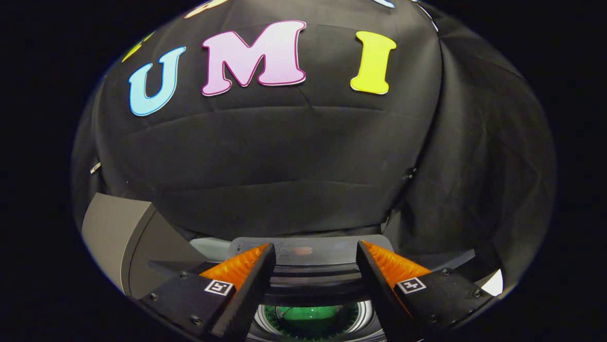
- If I'm looking through this camera, how far away is the spot at pixel [206, 244]? Report lengths in inches.
- The spot at pixel [206, 244] lies at roughly 43.2 inches from the camera.
- Find the distance between the spot at pixel [334, 219] and the camera. Report lengths in inches.
- The picture puts the spot at pixel [334, 219] at a depth of 35.2 inches.
- Which one is closer up, the spot at pixel [239, 203] or the spot at pixel [215, 160]?
- Of the two, the spot at pixel [239, 203] and the spot at pixel [215, 160], the one nearest the camera is the spot at pixel [215, 160].
- Distance of the spot at pixel [319, 88] from the lens? Report lengths in inches.
- The distance from the camera to the spot at pixel [319, 88] is 19.1 inches.
- How far away from the viewer does the spot at pixel [369, 106] sit? Report lengths in inches.
- The estimated depth of the spot at pixel [369, 106] from the camera is 20.8 inches.
- Is the spot at pixel [404, 75] less than 28 inches out from the lens? Yes or no?
- Yes
